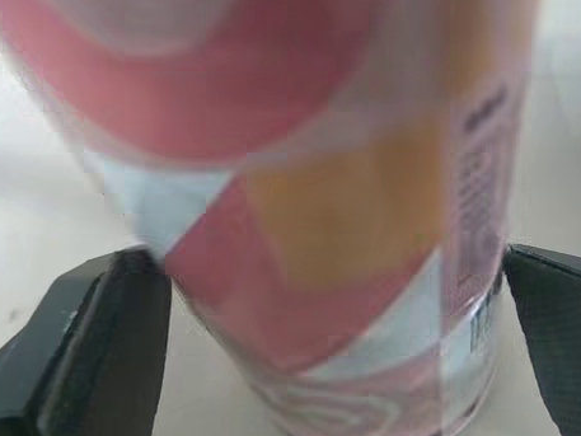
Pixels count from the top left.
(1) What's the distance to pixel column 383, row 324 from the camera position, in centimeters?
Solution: 6.8cm
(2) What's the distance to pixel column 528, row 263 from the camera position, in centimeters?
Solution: 8.8cm
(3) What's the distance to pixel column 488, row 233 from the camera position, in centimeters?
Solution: 7.7cm
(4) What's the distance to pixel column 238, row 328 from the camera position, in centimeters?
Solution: 7.4cm
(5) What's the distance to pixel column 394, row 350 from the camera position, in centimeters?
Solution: 7.2cm
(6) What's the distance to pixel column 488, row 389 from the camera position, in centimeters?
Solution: 10.3cm
